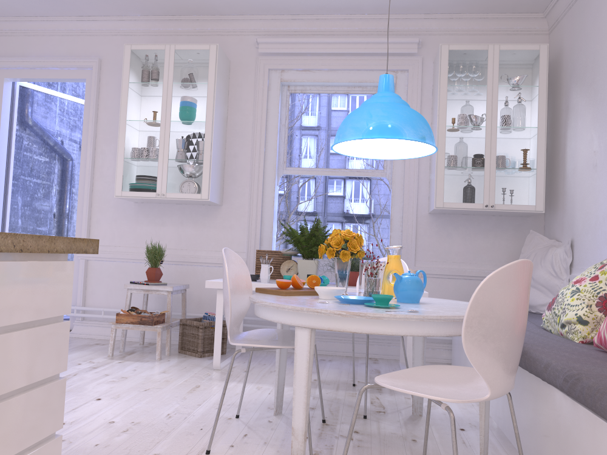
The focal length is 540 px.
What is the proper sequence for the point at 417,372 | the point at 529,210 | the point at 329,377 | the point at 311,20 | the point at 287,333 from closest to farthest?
the point at 417,372, the point at 287,333, the point at 329,377, the point at 529,210, the point at 311,20

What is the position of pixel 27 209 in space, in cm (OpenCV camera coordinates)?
(-280, -18, 547)

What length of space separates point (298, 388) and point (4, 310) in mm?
1139

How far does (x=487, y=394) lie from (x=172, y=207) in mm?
3700

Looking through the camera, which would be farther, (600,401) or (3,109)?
(3,109)

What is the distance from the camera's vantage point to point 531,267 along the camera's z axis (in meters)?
1.62

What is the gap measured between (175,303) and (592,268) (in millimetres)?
3351

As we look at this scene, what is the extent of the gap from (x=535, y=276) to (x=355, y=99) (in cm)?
215

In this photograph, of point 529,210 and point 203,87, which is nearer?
point 529,210

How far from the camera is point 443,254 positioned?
14.9 feet

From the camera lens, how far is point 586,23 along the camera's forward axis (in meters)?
3.75

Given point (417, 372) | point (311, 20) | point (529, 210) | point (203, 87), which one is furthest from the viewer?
point (311, 20)

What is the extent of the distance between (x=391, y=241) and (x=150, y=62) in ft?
8.32

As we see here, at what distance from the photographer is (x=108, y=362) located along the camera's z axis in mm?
3824

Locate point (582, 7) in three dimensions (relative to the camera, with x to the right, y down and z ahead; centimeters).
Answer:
(198, -156, 383)

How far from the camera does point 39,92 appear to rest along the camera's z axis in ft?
18.3

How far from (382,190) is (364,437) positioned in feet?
18.9

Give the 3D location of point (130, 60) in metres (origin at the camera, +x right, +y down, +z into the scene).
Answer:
(-1.46, -1.41, 4.55)

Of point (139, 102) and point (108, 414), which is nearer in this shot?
point (108, 414)

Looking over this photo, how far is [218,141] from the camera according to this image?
4576 millimetres

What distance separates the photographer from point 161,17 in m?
4.88

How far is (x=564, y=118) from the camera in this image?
4.09m

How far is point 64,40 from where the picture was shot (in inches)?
199
